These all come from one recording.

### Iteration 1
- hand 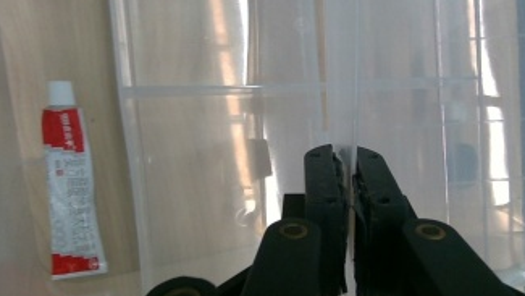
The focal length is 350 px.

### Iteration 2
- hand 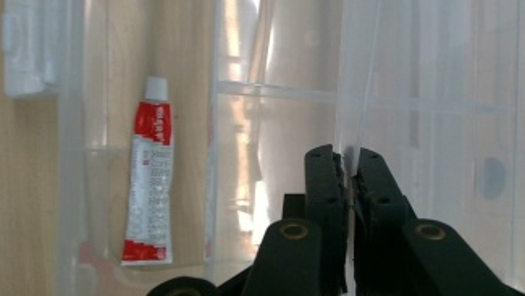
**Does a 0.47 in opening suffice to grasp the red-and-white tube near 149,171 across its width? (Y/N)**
N.

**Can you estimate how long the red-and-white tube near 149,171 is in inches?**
5.2

